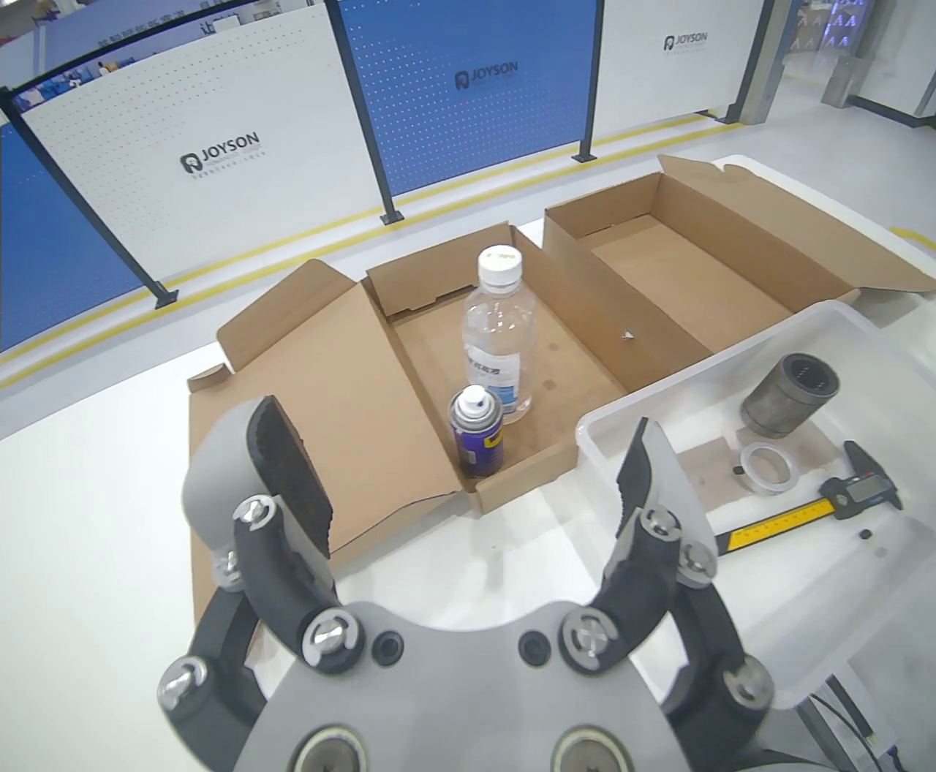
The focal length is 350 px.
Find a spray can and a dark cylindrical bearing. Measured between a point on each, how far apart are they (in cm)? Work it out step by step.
Spray can: at (476, 411), depth ≈ 26.4 cm
Dark cylindrical bearing: at (801, 384), depth ≈ 28.3 cm
Gap across the image ≈ 28.0 cm
Depth gap = 28.3 - 26.4 = 1.9 cm
Distance = sqrt(gap across the image^2 + depth gap^2) = sqrt(28.0^2 + 1.9^2) = 28.1 cm
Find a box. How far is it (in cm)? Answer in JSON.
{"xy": [365, 365], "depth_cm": 36.8}
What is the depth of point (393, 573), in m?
0.306
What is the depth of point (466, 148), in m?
2.155
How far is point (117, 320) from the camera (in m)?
1.949
